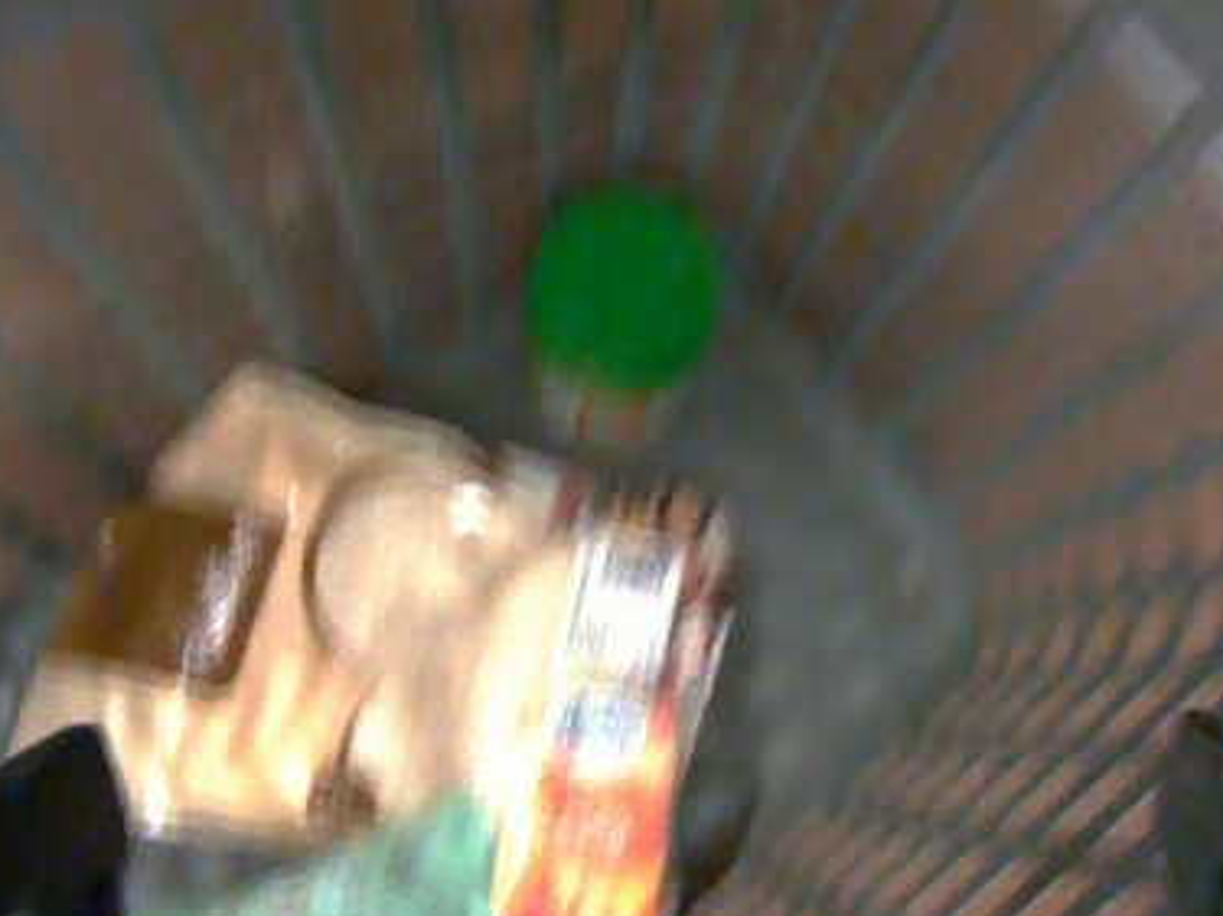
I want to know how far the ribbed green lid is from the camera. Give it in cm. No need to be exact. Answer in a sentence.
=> The ribbed green lid is at a depth of 37 centimeters.
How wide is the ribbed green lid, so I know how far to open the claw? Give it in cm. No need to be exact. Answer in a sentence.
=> Edge to edge, the ribbed green lid spans 7 centimeters.
